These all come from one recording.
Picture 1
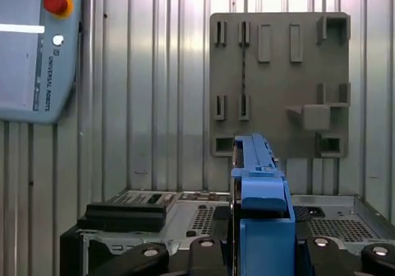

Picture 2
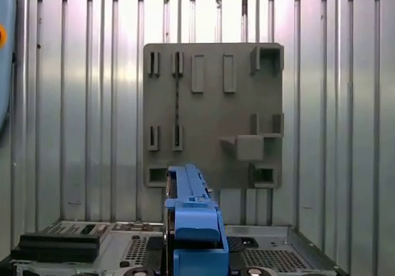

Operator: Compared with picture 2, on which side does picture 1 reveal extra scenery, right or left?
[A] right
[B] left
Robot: [B]
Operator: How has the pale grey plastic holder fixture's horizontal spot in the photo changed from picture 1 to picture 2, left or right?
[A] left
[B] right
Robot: [A]
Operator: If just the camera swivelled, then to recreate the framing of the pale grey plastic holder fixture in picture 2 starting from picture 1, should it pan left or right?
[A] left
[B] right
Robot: [B]
